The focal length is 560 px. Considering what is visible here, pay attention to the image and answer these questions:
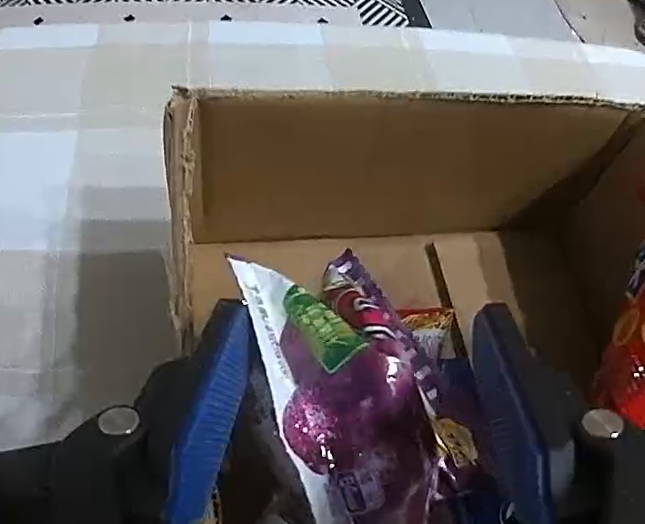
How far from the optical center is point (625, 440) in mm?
67

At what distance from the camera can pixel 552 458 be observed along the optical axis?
0.229ft

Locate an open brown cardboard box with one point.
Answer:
(381, 165)

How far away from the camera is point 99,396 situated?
0.761ft

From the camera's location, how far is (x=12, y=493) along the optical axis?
0.216 feet

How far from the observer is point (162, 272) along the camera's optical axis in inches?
10.70

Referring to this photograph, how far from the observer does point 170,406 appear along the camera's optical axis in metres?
0.084

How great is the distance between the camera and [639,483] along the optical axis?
0.196 feet

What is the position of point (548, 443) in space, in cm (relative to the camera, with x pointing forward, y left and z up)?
(7.2, -3.1, -2.7)

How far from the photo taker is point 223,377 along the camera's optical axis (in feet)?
0.316

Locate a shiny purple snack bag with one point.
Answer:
(358, 410)
